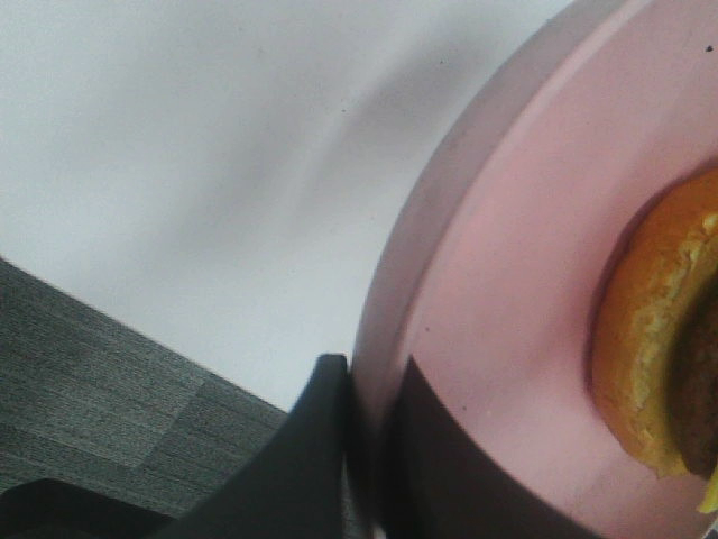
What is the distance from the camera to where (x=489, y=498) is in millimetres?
68

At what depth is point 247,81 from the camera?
22.1 centimetres

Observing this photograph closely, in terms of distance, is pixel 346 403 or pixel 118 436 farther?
pixel 118 436

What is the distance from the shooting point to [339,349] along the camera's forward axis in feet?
0.921

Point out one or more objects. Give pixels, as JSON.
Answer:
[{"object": "pink plate", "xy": [505, 259]}, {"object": "burger", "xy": [662, 338]}]

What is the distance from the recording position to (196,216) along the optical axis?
22.9 cm

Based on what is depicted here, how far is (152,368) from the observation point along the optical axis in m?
1.115

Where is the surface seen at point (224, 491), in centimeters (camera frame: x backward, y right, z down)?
(-6.9, -1.6, 3.0)

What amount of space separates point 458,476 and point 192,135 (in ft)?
0.591

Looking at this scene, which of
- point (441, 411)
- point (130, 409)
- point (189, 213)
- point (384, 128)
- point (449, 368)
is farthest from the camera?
point (130, 409)

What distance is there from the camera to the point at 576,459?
143 mm

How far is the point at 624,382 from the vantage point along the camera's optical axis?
135 millimetres

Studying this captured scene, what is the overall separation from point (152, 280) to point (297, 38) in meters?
0.114

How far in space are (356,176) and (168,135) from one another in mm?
82

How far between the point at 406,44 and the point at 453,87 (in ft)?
0.106

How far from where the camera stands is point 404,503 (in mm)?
74

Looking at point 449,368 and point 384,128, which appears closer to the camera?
point 449,368

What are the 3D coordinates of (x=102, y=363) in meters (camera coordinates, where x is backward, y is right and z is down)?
(-1.065, -0.485, 0.217)
